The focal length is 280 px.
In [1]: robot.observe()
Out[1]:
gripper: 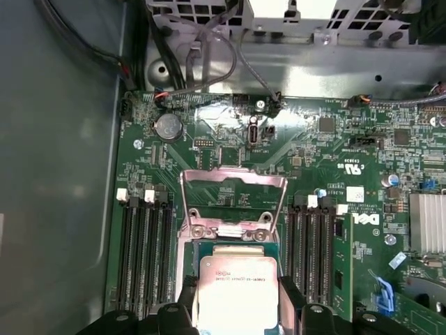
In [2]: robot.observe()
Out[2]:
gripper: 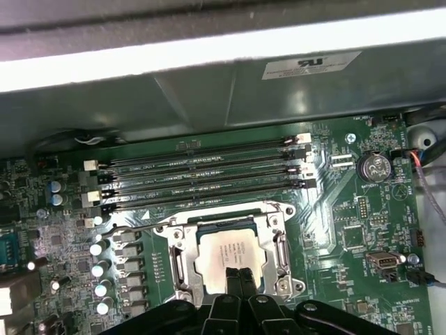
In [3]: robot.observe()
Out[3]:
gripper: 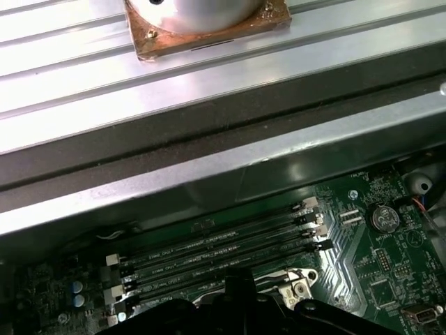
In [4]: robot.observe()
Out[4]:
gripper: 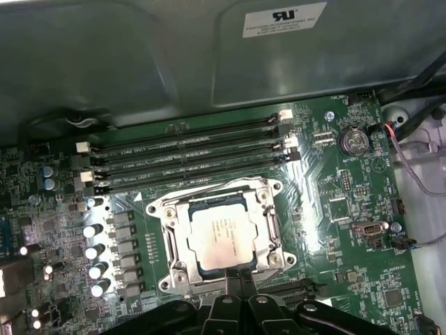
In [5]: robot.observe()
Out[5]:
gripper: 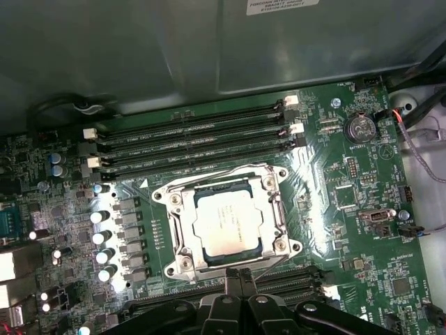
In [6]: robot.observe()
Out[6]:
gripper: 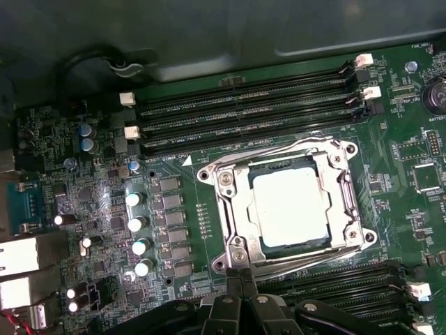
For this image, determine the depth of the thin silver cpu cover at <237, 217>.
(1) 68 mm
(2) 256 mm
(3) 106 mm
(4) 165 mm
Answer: (4) 165 mm
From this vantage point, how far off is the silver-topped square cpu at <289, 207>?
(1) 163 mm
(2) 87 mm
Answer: (1) 163 mm
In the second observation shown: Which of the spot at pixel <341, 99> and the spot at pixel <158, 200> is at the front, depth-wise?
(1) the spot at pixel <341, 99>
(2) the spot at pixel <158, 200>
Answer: (1) the spot at pixel <341, 99>
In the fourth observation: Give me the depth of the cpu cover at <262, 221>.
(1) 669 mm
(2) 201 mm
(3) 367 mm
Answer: (2) 201 mm
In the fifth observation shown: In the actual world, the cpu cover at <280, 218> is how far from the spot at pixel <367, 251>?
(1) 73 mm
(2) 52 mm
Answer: (1) 73 mm
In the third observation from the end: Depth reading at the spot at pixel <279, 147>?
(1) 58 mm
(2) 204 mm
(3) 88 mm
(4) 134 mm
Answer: (2) 204 mm
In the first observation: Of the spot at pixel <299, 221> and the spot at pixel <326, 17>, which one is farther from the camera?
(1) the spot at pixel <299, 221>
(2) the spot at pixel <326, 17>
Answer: (1) the spot at pixel <299, 221>
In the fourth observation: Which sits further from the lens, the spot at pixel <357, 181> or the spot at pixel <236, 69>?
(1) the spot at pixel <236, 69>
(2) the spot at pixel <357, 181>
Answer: (2) the spot at pixel <357, 181>
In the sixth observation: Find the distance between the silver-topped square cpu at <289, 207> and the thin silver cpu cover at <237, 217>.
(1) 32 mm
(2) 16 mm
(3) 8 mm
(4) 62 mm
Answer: (1) 32 mm
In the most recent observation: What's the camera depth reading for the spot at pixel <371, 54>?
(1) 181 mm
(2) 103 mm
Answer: (1) 181 mm
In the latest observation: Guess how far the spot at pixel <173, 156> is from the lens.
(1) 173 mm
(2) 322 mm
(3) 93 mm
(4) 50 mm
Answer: (1) 173 mm
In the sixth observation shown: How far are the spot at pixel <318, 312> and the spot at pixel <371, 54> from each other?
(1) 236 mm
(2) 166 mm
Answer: (2) 166 mm
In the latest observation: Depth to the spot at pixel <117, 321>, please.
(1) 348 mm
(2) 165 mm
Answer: (2) 165 mm
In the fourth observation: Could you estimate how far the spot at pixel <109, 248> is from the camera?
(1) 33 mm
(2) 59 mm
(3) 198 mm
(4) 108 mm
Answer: (3) 198 mm
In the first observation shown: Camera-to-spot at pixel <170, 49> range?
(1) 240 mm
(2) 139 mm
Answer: (1) 240 mm
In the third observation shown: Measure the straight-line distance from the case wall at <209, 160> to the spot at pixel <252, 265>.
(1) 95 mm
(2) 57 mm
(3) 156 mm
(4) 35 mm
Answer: (3) 156 mm
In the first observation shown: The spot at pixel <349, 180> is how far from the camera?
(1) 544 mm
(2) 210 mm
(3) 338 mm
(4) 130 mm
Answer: (2) 210 mm
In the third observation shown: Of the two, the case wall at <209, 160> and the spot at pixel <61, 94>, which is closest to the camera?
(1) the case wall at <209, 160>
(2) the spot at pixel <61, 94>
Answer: (1) the case wall at <209, 160>
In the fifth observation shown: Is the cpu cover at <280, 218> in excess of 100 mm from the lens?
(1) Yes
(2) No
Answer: (1) Yes
